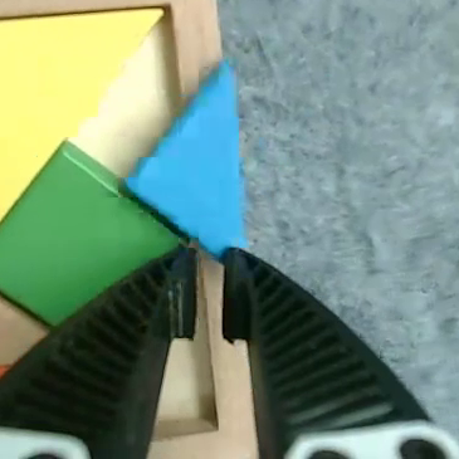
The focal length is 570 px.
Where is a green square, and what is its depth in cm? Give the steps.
Position in the image: (69, 234)
Endpoints: (28, 311), (121, 192)
Span in pixels = √((121 - 28)² + (311 - 192)²) = 151 px
Physical span ≈ 3.5 cm
Distance from the camera = focal length × physical span / span in pixels = 570 × 3.5 / 151 = 13.2 cm
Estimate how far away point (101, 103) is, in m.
0.126
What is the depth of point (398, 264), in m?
0.145
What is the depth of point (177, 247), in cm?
12.7
